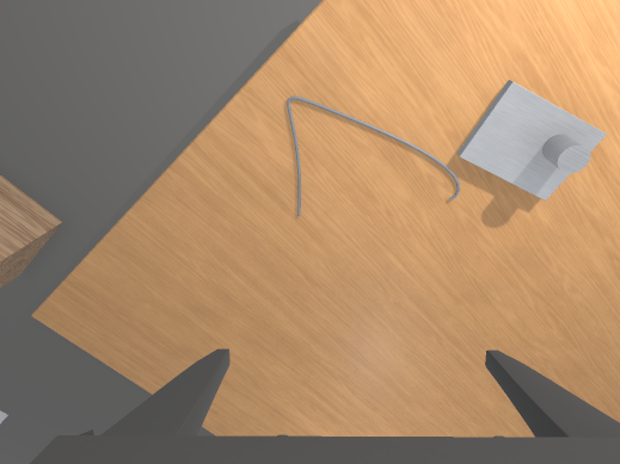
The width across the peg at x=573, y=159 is 29 mm.
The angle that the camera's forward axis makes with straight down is 34 degrees.
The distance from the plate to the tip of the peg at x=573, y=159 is 37 mm.
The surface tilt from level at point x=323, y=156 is 0 degrees.
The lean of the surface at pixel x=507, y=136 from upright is 90 degrees.
